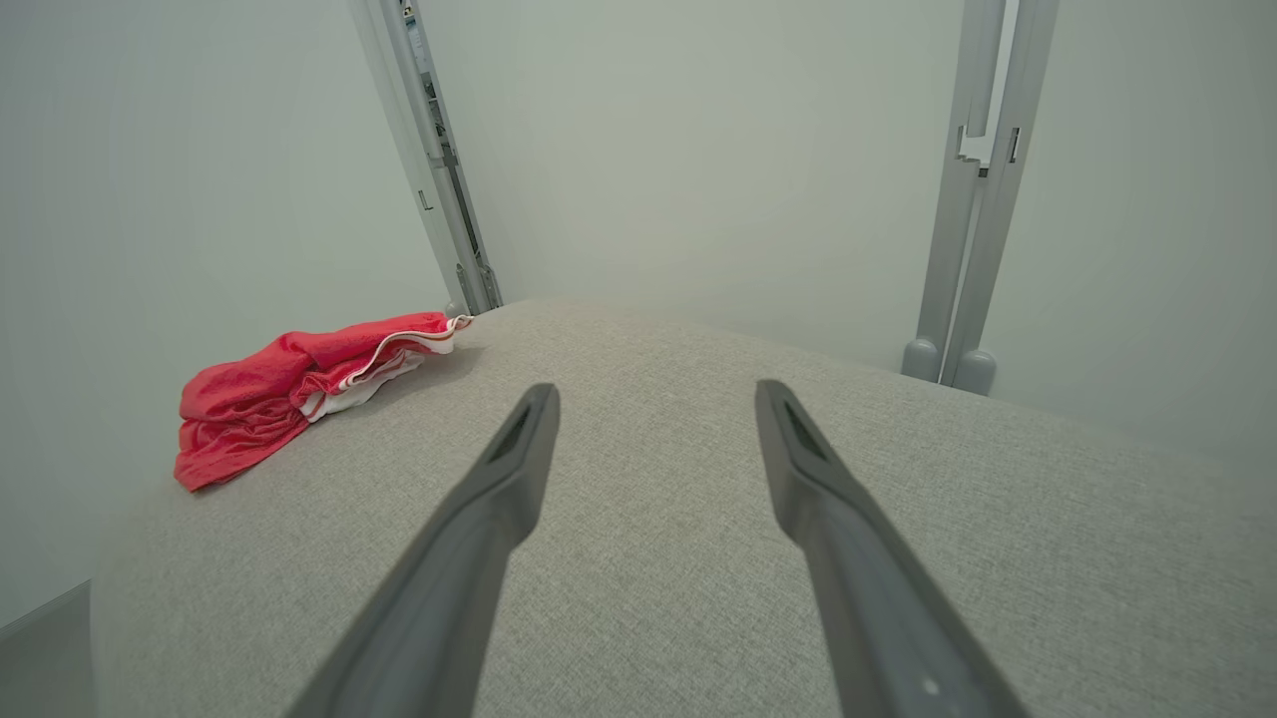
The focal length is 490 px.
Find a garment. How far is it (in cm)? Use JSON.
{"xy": [259, 397], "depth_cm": 40.3}
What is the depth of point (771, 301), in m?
0.780
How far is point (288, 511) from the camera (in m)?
0.334
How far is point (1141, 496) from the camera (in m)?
0.250
